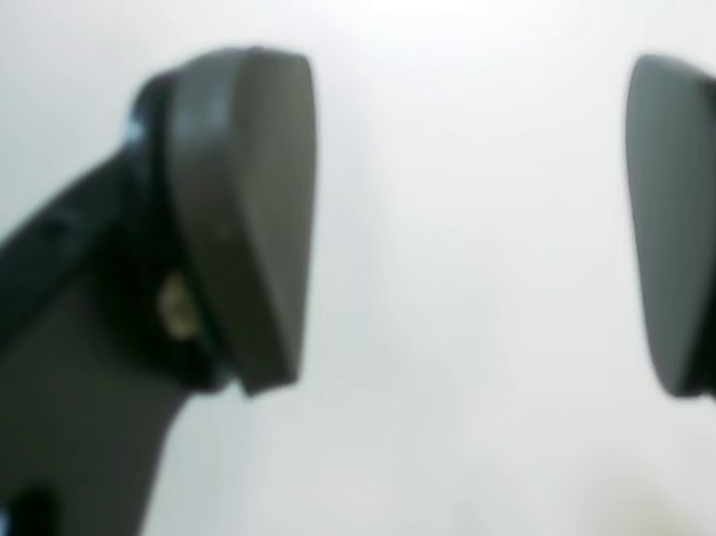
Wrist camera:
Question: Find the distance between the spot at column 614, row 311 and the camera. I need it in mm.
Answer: About 196 mm.

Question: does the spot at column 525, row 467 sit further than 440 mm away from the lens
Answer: No.

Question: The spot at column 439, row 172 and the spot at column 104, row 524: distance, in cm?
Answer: About 14.4 cm.

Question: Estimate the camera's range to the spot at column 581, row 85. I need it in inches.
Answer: About 7.9 in.

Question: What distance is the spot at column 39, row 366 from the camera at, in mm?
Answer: About 76 mm.

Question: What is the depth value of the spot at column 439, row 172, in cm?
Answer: About 21.3 cm.

